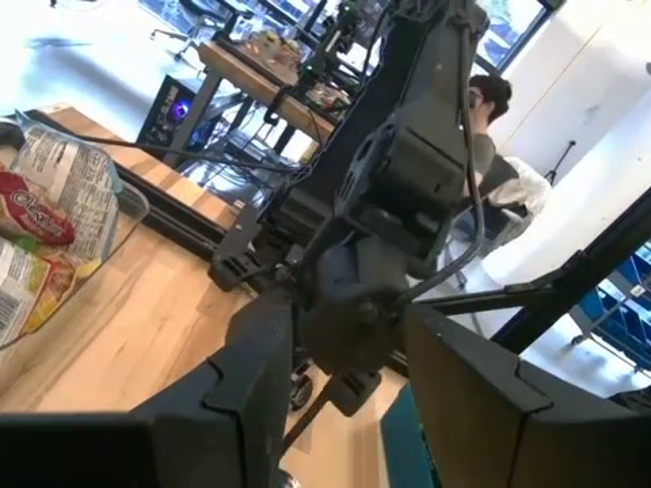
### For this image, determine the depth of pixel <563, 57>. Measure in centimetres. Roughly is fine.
382 centimetres

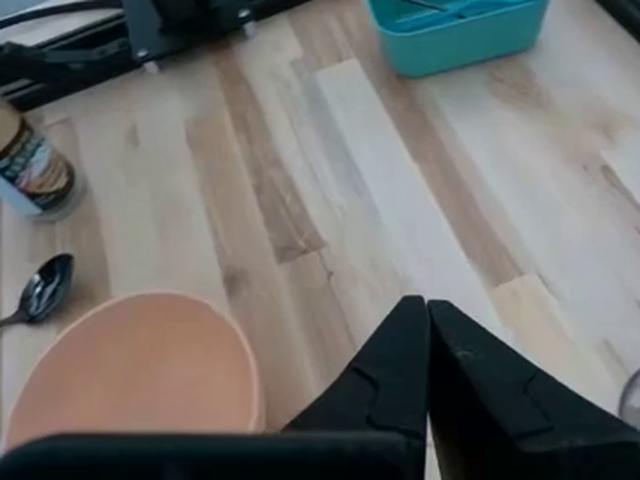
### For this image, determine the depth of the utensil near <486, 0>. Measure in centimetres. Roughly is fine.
46 centimetres

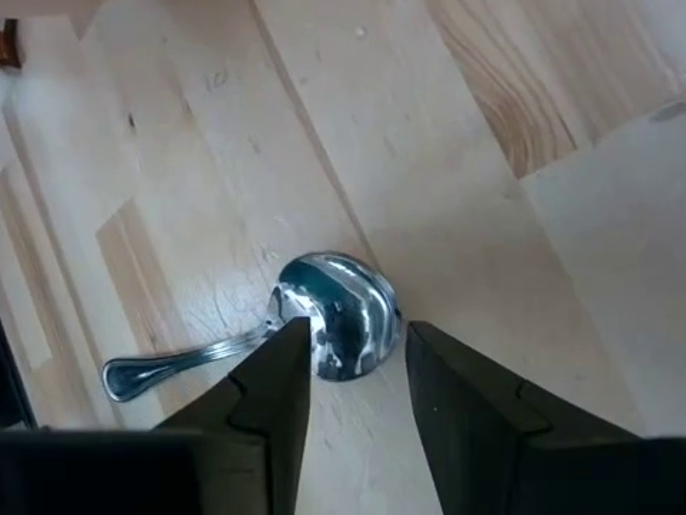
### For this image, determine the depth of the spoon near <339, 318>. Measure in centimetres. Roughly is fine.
13 centimetres

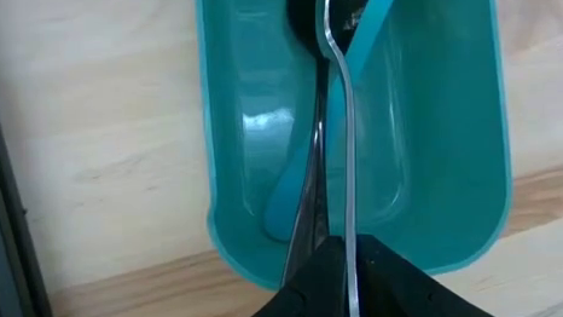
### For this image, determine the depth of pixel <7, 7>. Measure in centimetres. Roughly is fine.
17 centimetres

